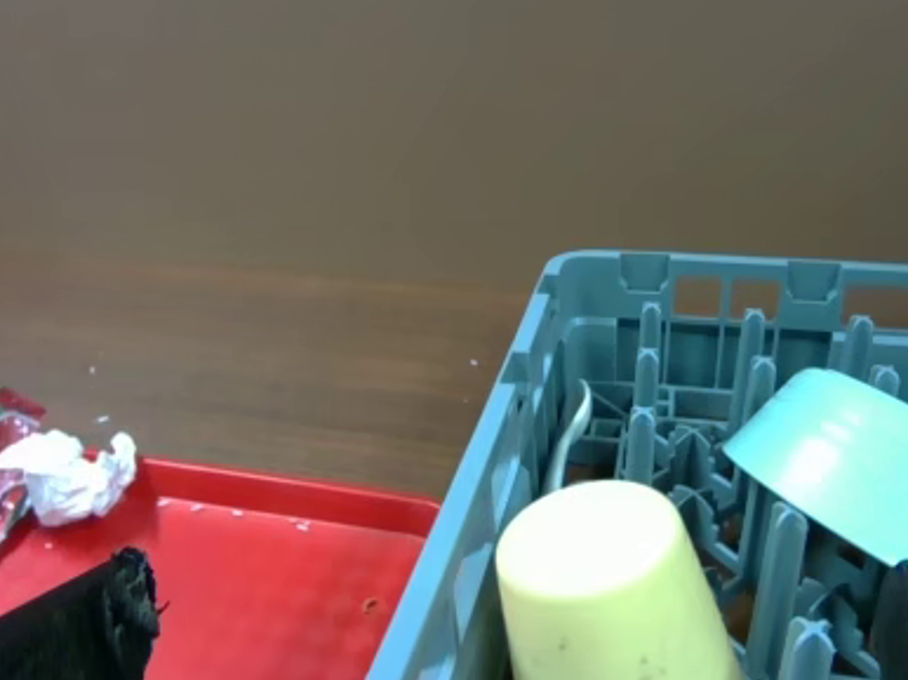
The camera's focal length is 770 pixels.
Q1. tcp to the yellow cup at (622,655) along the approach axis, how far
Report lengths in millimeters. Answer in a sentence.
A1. Moving straight along its axis, the tool tip reaches the level of the yellow cup at (622,655) after 78 mm.

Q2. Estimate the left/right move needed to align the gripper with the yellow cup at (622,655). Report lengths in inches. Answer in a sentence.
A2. I need to move sideways to line up with the yellow cup at (622,655), and the move is 1.1 in to the right.

